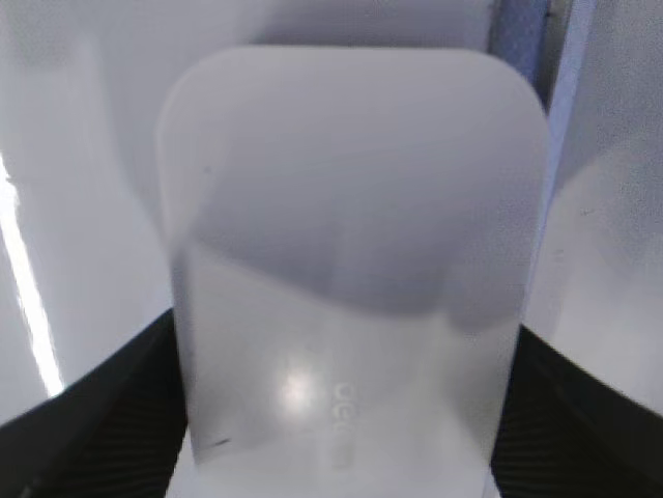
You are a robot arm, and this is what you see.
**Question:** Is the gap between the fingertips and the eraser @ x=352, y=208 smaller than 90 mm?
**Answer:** yes

